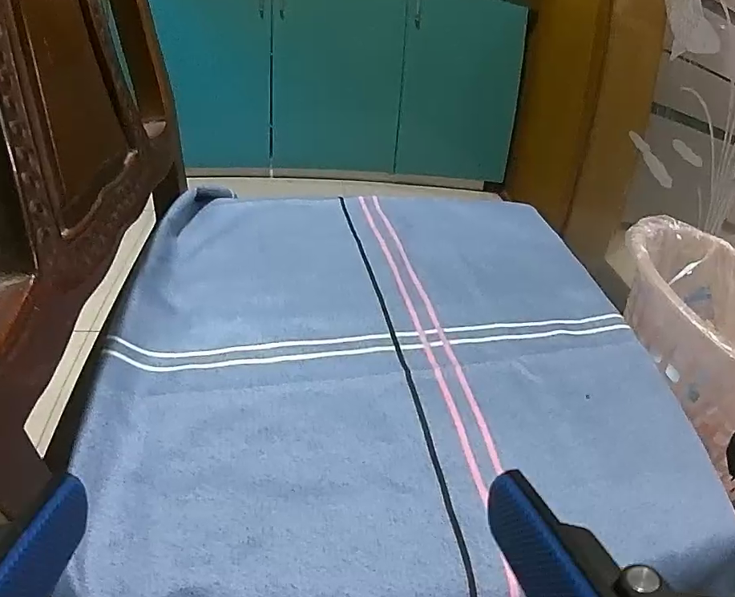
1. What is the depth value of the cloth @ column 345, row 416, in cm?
27.2 cm.
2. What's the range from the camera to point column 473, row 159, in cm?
Around 170.4 cm.
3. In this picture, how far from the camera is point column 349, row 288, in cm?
It's 37.7 cm away.
